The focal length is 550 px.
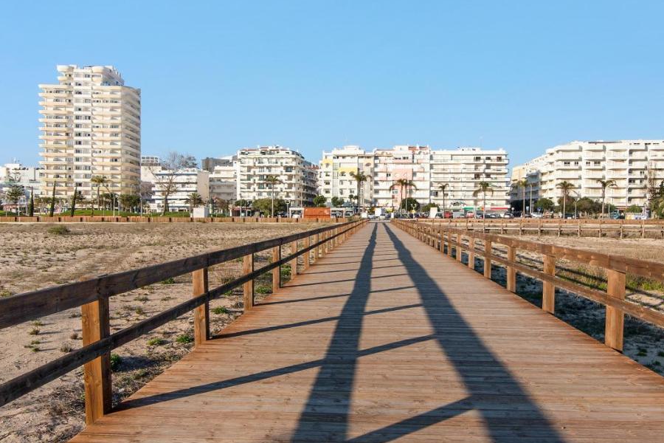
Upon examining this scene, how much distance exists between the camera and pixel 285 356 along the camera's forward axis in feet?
17.6

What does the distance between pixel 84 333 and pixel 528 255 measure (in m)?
27.8

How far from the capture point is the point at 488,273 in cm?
1204

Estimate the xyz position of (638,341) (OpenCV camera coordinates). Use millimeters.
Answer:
(5243, 2054, 9146)

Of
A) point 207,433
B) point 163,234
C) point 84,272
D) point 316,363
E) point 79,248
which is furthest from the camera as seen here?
point 163,234

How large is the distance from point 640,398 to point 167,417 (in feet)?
11.5

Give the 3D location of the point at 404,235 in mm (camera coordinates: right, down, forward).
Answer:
(4927, 938, 36677)

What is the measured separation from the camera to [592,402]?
401 cm

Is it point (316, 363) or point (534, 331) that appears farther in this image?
point (534, 331)

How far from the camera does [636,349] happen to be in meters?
8.54

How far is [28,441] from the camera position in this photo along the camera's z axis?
15.5ft

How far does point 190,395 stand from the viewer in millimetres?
4231

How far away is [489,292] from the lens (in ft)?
32.7

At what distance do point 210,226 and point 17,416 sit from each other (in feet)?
219

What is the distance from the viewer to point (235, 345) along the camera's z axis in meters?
5.79

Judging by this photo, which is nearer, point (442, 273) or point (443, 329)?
point (443, 329)

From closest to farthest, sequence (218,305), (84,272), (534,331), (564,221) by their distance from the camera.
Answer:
1. (534,331)
2. (218,305)
3. (84,272)
4. (564,221)

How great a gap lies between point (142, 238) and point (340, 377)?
1592 inches

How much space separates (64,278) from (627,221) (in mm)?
75085

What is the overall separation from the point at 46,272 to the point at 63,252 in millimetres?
10112

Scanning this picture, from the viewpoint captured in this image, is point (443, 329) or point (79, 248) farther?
point (79, 248)

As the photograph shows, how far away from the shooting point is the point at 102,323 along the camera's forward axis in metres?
3.84

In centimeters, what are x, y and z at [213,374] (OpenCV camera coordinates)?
(-102, 132, 477)
